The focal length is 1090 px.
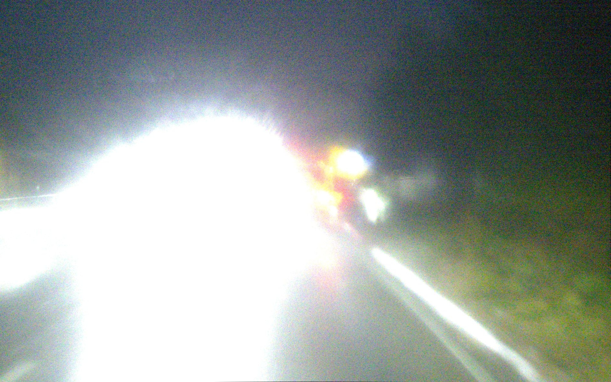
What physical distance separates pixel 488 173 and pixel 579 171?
27.6 feet

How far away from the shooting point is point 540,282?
11.7 meters

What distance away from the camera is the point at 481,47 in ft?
93.6

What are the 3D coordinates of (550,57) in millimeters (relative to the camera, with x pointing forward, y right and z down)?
(19524, 4418, -2298)

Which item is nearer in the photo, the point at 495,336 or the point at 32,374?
the point at 32,374

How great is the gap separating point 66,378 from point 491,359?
338 centimetres

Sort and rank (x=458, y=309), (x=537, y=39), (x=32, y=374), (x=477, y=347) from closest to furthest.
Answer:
1. (x=32, y=374)
2. (x=477, y=347)
3. (x=458, y=309)
4. (x=537, y=39)

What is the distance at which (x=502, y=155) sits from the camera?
94.5ft

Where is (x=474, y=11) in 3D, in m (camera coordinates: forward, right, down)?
(29.48, 4.64, -4.72)

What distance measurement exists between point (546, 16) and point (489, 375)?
40.3 ft

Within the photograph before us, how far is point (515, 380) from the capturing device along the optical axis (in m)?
8.03

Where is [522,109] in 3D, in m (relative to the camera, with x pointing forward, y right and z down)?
(22.93, 4.60, -1.62)

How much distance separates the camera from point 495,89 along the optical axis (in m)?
28.0

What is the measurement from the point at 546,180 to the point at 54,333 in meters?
15.6

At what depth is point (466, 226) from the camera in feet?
67.6

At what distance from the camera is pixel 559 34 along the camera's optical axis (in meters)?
19.0

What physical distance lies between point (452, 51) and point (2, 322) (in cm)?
2017

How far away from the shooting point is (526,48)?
66.7ft

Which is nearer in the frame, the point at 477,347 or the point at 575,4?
the point at 477,347

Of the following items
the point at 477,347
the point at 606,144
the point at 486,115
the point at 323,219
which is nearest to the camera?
the point at 477,347

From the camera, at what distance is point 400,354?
29.4ft

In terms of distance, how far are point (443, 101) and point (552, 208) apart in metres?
8.04

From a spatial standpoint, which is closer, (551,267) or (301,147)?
(551,267)
